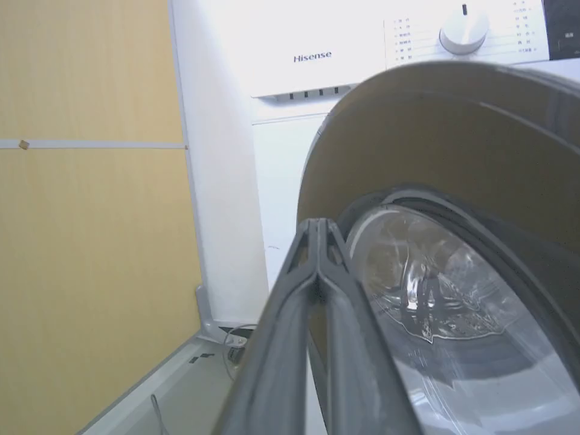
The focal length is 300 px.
### What's the camera's distance to the point at column 209, row 77? Use inches. Reply in plain English.
Its depth is about 39.9 inches.

### What's the camera's distance to the point at column 551, row 39? Use inches. Reply in plain English.
Its depth is about 11.9 inches.

### What's the camera's distance to the point at column 207, row 192? Use inches. Reply in plain English.
Its depth is about 43.9 inches.

